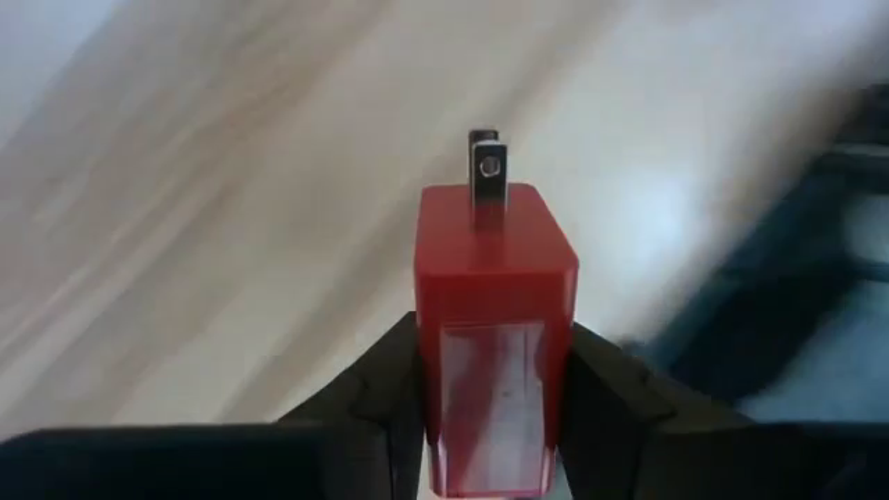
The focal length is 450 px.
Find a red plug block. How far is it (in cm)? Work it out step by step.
Pixel: (495, 259)
Edges: (418, 313), (572, 313)
Apparent size = 572 - 418 = 154 px
Actual size ≈ 2.7 cm
Distance from the camera = focal length · actual size / apparent size = 450 · 2.7 / 154 = 7.9 cm
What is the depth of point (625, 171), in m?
0.196
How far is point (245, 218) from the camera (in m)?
0.140
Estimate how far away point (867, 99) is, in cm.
23.1
